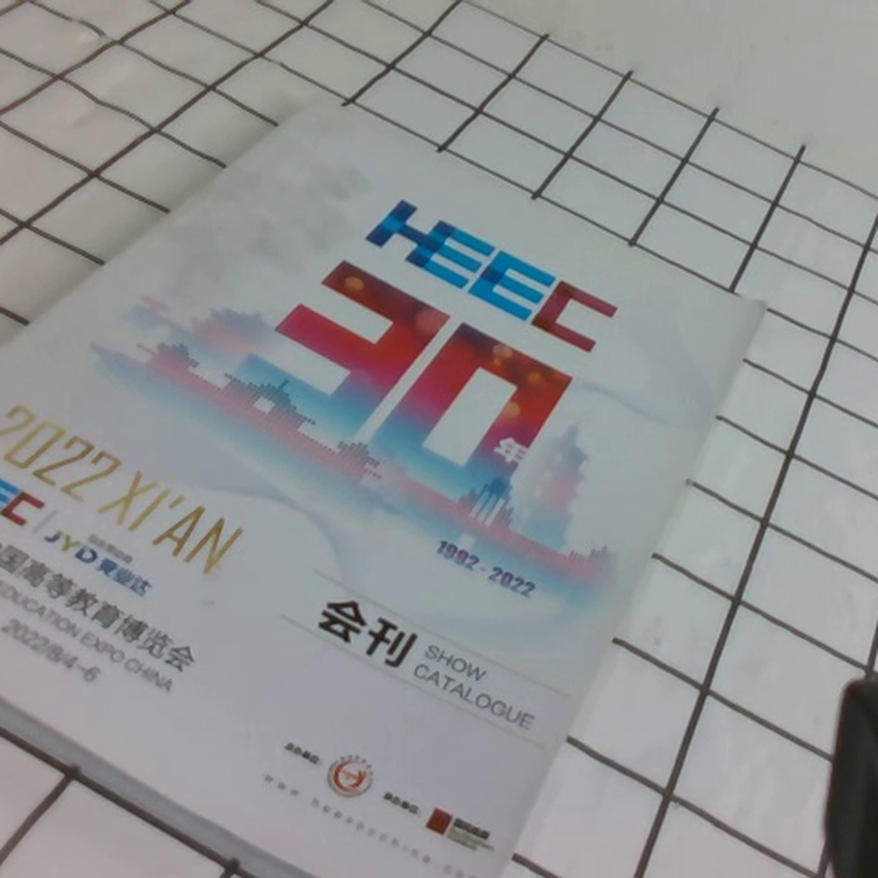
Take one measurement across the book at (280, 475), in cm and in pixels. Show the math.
Physical size ≈ 21.1 cm
Endpoints: (11, 345), (611, 636)
Size in the image = √((611 - 11)² + (636 - 345)²) = 667 px
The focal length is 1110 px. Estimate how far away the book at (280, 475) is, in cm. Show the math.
Depth = focal length × physical size / size in the image = 1110 × 21.1 / 667 = 35.1 cm
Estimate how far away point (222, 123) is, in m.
0.474
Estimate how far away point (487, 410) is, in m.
0.389
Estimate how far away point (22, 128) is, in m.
0.442
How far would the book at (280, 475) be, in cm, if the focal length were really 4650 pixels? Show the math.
Depth = focal length × physical size / size in the image = 4650 × 21.1 / 667 = 147.1 cm
